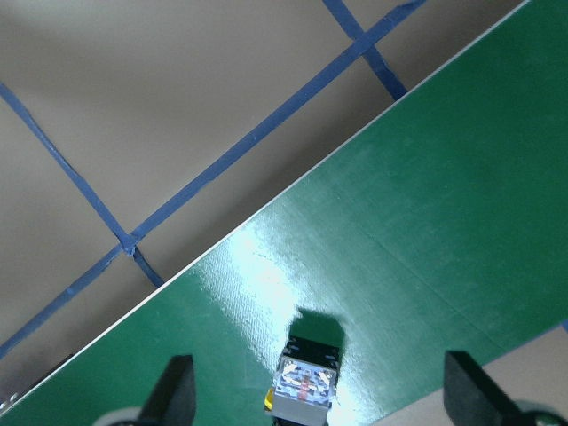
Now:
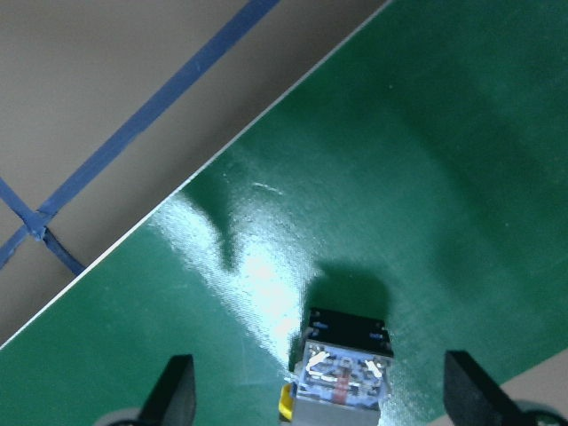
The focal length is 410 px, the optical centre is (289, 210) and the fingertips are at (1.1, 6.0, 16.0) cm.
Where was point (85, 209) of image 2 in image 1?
[165, 235]
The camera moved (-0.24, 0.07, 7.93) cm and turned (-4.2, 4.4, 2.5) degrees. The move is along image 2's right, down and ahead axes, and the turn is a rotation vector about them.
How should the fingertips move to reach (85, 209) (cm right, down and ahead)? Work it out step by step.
Match in image 1: (165, 235)
Lens distortion: small
With the camera's turn undone = (165, 235) rotated by (4.2, -4.4, -2.5) degrees = (131, 211)
Disparity in x = 131 − 85 = 46 px
Pixels from centre = 131 − 289 = -158 px
Depth = (focal length × move right − pixels from centre × move ahead) ÷ disparity = (410 × (-0.24) − (-158) × 7.93) ÷ 46 = (-98.4 − (-1252.94)) ÷ 46 = 1154.54 ÷ 46 = 25.1 cm
Right of the camera = (x − centre x) × depth ÷ focal length = (85 − 289) × 25.1 ÷ 410 = -12.5 cm
Down from the camera = (y − centre y) × depth ÷ focal length = (209 − 210) × 25.1 ÷ 410 = -0.1 cm
From the fingertips = (right, down, depth) − fingertips = (-12.5, -0.1, 25.1) − (1.1, 6.0, 16.0) = (-13.6, -6.1, 9.1) cm
Would closing now pinch that exact spot? no
